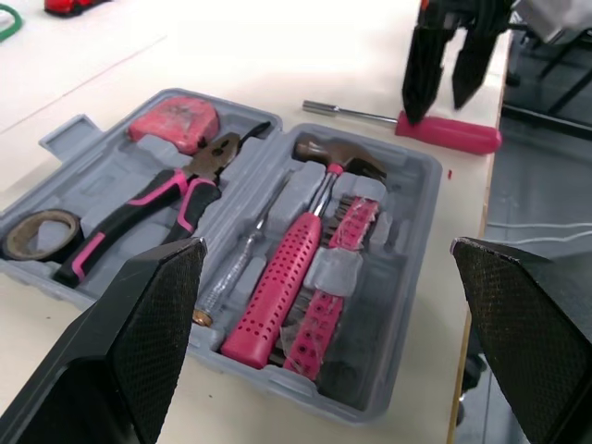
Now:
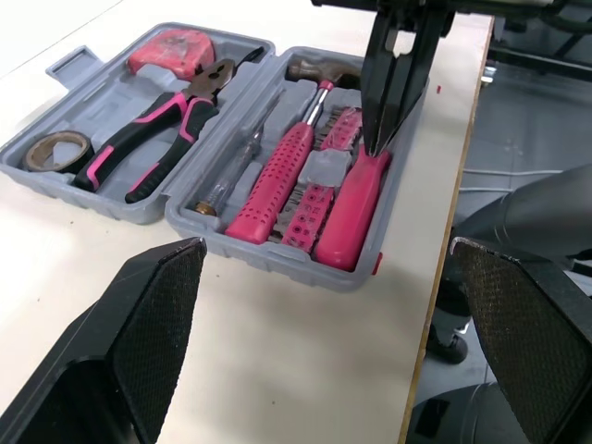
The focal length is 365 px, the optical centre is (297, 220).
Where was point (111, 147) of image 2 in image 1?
[102, 234]
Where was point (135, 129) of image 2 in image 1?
[130, 212]
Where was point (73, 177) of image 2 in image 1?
[57, 267]
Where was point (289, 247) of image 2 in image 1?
[293, 374]
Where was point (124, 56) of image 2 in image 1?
[124, 124]
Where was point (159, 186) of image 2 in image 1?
hidden
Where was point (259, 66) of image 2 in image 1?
[265, 143]
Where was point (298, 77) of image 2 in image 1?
[306, 157]
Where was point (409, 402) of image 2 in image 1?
out of view
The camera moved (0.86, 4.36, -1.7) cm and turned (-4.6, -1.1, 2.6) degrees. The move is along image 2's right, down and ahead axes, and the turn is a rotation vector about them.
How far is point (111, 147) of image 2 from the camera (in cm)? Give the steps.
In image 1: (102, 234)
Lens distortion: small
Corrected for the turn = (102, 234) rotated by (4.6, 1.1, -2.6) degrees = (111, 213)
Shift in y = 213 - 147 = 66 px
Pixels from centre = 213 - 220 = -7 px
Depth = (focal length * move down - pixels from centre * move ahead) / shift = (365 * 4.36 - (-7) * (-1.7)) / 66 = (1591.4 - 11.9) / 66 = 1579.5 / 66 = 23.9 cm
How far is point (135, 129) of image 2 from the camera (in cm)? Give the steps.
In image 1: (130, 212)
Lens distortion: small
Corrected for the turn = (130, 212) rotated by (4.6, 1.1, -2.6) degrees = (137, 190)
Shift in y = 190 - 129 = 61 px
Pixels from centre = 190 - 220 = -30 px
Depth = (focal length * move down - pixels from centre * move ahead) / shift = (365 * 4.36 - (-30) * (-1.7)) / 61 = (1591.4 - 51) / 61 = 1540.4 / 61 = 25.3 cm
